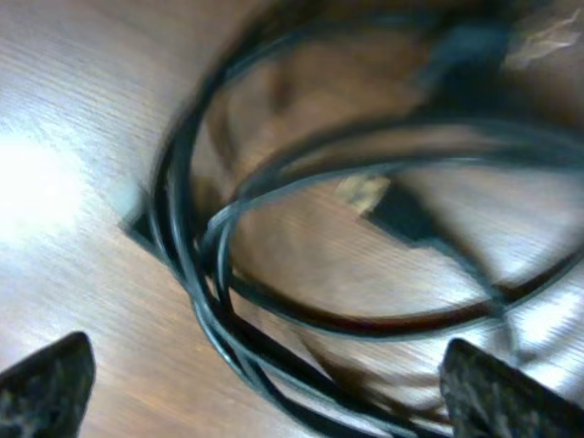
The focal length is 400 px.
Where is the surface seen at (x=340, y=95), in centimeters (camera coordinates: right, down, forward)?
(1.4, -3.7, 11.8)

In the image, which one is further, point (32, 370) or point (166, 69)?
point (166, 69)

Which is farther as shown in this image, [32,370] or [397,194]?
[397,194]

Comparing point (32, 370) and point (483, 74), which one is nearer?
point (32, 370)

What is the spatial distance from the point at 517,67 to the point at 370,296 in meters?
0.084

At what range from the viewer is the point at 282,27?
0.113 m

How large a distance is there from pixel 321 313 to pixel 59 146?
12.1cm

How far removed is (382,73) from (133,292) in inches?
5.29

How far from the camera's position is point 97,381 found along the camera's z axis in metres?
0.204

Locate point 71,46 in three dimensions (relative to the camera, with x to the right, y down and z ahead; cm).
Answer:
(-7.6, -5.9, 13.0)

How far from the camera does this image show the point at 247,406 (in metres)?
0.184

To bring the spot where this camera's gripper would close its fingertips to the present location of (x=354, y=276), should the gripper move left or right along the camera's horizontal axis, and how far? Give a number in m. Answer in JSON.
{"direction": "right", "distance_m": 0.028}

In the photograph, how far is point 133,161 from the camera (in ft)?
0.471

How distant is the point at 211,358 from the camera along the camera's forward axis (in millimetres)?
176

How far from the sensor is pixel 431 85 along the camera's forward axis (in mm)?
112

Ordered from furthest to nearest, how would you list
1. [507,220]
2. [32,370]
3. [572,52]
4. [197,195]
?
[197,195] → [507,220] → [572,52] → [32,370]

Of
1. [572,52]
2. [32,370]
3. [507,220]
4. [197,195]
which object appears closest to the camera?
[32,370]

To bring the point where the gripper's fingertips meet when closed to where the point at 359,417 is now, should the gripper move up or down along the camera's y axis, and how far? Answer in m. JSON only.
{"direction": "down", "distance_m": 0.050}

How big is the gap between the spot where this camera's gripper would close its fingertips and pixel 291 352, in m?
0.072

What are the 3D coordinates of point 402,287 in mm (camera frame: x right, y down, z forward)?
(38, 24, 140)

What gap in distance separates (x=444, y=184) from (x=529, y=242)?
0.104 feet

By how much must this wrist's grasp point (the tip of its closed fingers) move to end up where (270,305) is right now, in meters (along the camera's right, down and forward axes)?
(-0.003, 0.000, 0.061)

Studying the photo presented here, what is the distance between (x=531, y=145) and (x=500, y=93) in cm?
1.7

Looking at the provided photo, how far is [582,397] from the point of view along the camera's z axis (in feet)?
0.465

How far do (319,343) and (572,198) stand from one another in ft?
0.322

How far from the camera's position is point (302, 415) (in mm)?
173

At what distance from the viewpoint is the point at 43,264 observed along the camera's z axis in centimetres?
17.7
